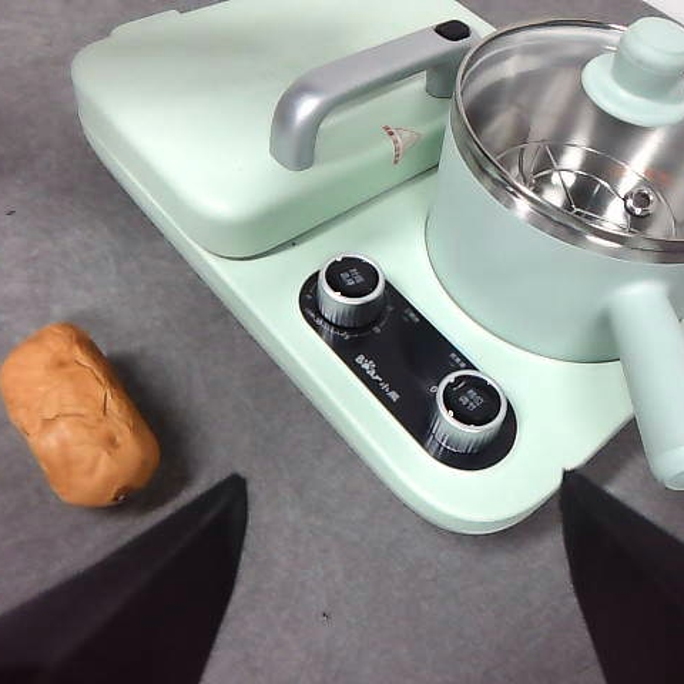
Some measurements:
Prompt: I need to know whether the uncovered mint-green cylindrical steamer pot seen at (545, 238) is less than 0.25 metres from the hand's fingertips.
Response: yes

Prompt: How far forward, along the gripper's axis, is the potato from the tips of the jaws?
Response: 0.144 metres

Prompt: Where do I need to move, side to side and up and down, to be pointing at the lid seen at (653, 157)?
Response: 0.126 metres to the right / 0.040 metres up

